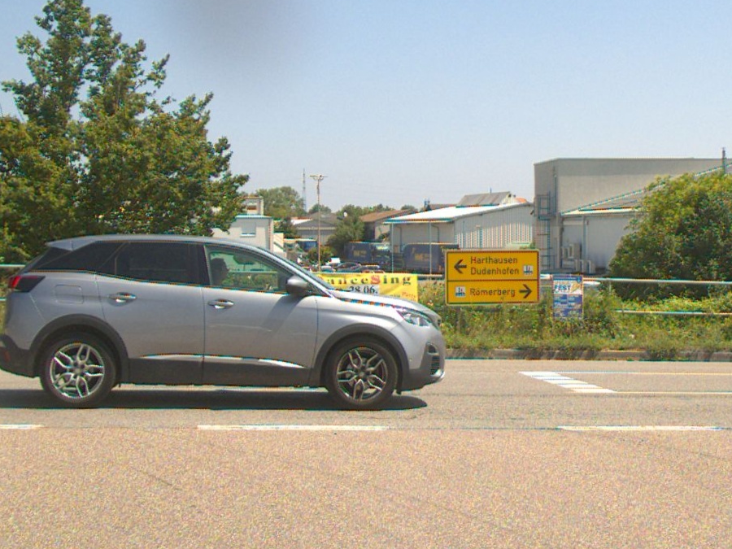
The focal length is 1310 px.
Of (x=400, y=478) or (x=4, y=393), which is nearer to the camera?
(x=400, y=478)

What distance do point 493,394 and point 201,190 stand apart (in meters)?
13.8

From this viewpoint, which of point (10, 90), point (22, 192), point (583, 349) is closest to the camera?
point (583, 349)

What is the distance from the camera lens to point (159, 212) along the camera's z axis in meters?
28.1

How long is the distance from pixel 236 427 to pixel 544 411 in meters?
3.23

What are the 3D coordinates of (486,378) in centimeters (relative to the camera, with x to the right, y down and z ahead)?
(156, 128, 1689)

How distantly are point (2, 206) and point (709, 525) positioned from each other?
20055 mm

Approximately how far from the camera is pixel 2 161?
84.0 ft

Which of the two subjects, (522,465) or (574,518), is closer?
(574,518)

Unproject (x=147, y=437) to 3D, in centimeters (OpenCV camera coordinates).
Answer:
(-173, 123, 1062)

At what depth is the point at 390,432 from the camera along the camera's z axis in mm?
11221

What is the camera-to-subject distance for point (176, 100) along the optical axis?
1125 inches

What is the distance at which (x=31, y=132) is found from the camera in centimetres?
2667

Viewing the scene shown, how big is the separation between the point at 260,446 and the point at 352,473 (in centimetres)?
148

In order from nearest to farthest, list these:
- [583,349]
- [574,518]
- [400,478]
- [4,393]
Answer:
[574,518], [400,478], [4,393], [583,349]

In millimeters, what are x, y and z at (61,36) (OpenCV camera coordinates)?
(-6112, -4572, 26894)

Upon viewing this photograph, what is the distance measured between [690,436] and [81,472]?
205 inches

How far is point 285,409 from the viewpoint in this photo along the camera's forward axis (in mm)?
12743

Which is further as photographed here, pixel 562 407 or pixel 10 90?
pixel 10 90

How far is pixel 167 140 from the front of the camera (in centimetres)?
2737

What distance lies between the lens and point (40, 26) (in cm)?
2752

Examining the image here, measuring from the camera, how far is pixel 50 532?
707 centimetres

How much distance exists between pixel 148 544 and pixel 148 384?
5.90 meters
